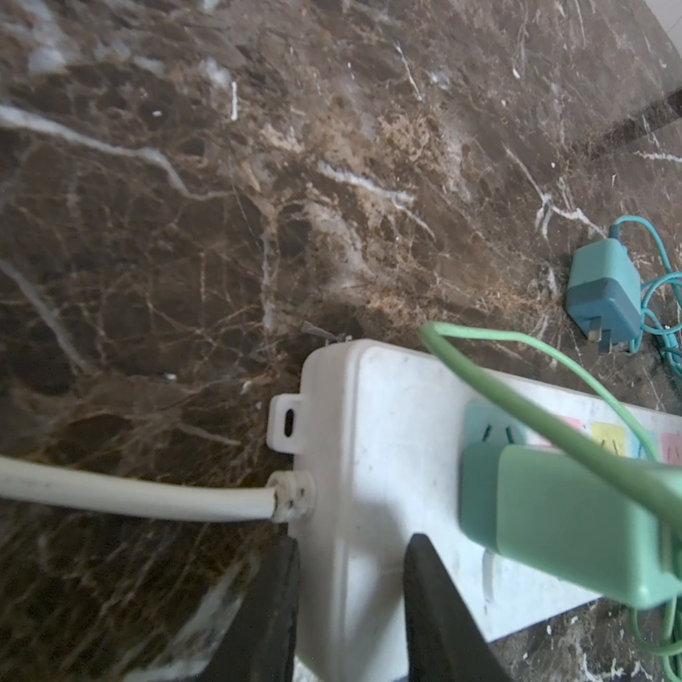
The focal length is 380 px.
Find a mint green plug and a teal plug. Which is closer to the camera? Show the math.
Mint green plug: at (569, 531), depth ≈ 8.5 cm
Teal plug: at (603, 294), depth ≈ 21.1 cm
Depths: 8.5 < 21.1
Closer: mint green plug
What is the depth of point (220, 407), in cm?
10.6
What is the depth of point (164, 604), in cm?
9.2
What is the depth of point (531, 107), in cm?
23.9
